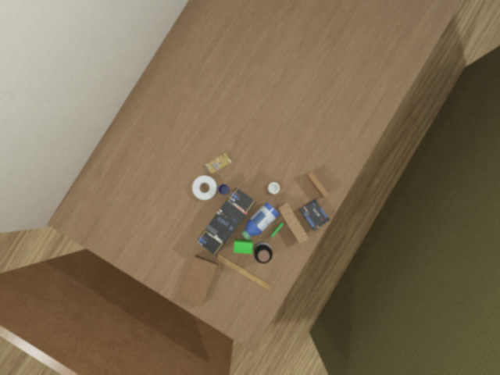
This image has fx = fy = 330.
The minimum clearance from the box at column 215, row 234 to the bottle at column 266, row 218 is 1.3 centimeters.
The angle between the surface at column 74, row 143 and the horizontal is 90°.
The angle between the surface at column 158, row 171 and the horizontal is 0°.
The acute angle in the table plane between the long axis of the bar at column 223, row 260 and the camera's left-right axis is 31°.
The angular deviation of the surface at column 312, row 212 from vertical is 90°.
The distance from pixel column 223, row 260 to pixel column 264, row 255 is 15.9 centimeters.
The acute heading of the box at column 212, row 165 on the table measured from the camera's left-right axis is 32°.
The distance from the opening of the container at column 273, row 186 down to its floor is 1.0 centimeters.
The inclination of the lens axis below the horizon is 87°.
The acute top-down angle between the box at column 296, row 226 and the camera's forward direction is 32°.
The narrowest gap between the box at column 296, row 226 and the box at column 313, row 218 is 2.1 centimeters.
